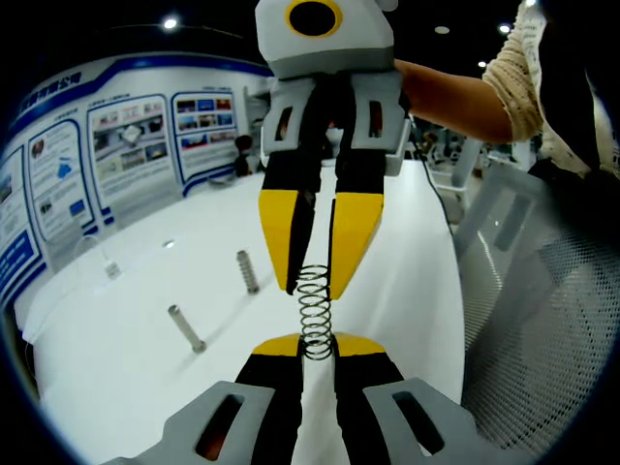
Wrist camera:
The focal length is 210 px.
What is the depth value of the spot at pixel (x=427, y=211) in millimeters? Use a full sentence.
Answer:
The camera sees the spot at pixel (x=427, y=211) at a depth of 438 millimeters.
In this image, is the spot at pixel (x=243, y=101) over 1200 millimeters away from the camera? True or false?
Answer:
true
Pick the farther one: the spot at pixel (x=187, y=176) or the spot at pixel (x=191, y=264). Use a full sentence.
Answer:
Looking at the spot at pixel (x=187, y=176) and the spot at pixel (x=191, y=264), the one further back is the spot at pixel (x=187, y=176).
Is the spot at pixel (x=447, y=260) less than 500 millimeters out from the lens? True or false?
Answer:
true
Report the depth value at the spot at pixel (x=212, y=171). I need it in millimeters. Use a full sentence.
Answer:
In camera coordinates, the spot at pixel (x=212, y=171) has a depth of 2204 millimeters.
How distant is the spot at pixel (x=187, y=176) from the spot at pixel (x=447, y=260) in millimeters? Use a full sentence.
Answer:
The segment joining the spot at pixel (x=447, y=260) and the spot at pixel (x=187, y=176) has a length of 2408 millimeters.
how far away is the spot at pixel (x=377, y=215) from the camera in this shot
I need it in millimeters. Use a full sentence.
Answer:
In camera coordinates, the spot at pixel (x=377, y=215) has a depth of 77 millimeters.
